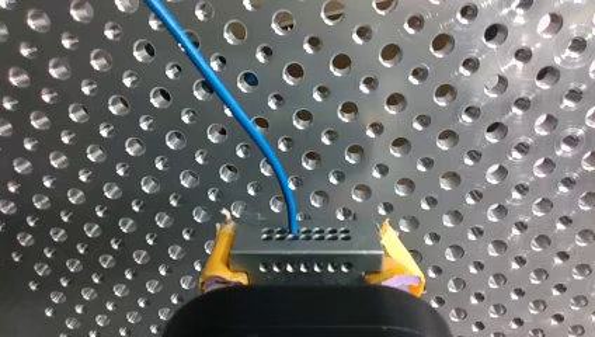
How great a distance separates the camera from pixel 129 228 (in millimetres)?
221

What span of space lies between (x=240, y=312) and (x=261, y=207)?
0.414 feet

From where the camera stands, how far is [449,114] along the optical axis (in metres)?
0.181

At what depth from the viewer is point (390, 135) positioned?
186 mm

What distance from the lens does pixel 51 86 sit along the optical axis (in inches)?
7.44

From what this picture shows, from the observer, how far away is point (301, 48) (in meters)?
0.173

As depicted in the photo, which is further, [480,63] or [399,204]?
[399,204]

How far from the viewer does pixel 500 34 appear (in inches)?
6.52

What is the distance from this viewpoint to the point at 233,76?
0.591 ft

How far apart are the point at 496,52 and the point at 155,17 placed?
0.452 ft

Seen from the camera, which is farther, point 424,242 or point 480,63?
point 424,242

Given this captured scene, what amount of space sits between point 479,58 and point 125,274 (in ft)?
0.676

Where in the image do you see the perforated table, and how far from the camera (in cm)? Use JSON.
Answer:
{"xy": [456, 127], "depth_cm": 18.3}

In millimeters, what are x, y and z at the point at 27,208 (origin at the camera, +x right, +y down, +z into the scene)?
(-141, 15, 219)

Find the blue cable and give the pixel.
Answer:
(228, 101)

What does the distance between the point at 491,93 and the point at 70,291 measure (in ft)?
0.794

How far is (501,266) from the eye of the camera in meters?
0.212

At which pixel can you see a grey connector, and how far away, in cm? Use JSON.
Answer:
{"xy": [306, 246], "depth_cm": 12.2}

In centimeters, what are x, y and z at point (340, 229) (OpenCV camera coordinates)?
(1.3, 1.5, 13.1)

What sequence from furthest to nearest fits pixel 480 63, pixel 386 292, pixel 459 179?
pixel 459 179, pixel 480 63, pixel 386 292
